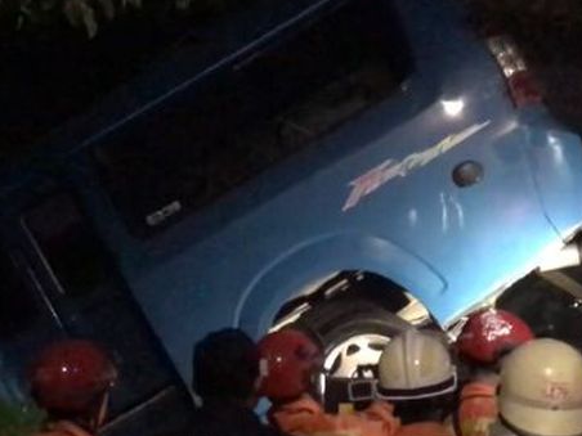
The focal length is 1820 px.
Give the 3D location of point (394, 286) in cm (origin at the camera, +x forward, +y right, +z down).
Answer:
(1111, 63, 42)

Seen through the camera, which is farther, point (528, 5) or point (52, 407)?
point (528, 5)

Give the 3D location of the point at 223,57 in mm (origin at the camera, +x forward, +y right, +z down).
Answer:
(11073, -410, -974)

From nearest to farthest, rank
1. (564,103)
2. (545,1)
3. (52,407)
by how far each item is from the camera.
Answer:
1. (52,407)
2. (545,1)
3. (564,103)

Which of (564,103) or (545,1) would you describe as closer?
(545,1)

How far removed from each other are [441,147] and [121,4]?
216cm

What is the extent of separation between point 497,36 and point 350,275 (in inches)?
67.3

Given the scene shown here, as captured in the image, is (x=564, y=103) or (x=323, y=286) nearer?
(x=323, y=286)

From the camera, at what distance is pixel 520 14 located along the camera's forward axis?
11934 millimetres

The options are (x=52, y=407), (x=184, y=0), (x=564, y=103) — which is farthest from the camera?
(x=564, y=103)

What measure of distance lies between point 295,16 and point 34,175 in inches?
73.3

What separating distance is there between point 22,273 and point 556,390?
7.08m

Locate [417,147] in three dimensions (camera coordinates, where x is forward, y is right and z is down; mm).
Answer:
(10813, 751, -418)

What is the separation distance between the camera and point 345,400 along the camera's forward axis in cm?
995

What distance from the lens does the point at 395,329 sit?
10.9m

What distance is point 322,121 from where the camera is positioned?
11.2 meters

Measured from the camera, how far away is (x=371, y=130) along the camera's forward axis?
10931 mm

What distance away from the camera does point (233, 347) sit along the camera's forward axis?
4.91m

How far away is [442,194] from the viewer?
10.7 m

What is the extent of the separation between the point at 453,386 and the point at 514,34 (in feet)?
21.3

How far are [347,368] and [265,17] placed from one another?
220cm

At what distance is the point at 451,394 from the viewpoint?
610 centimetres

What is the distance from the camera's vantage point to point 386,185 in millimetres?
10801
